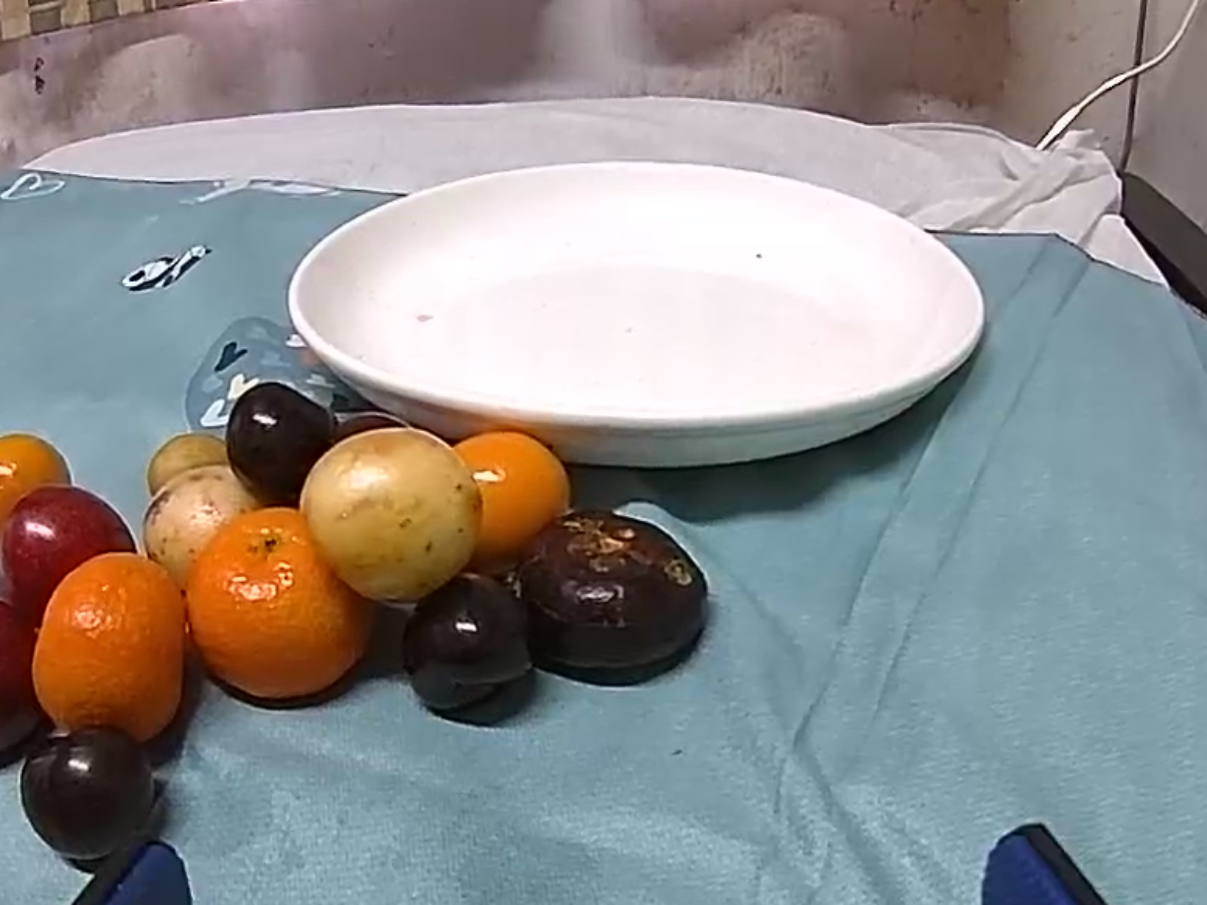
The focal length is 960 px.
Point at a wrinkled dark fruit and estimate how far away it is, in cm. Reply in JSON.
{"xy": [613, 590], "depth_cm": 22.0}
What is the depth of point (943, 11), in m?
0.943
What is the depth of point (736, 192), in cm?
42.9
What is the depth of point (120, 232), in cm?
47.8
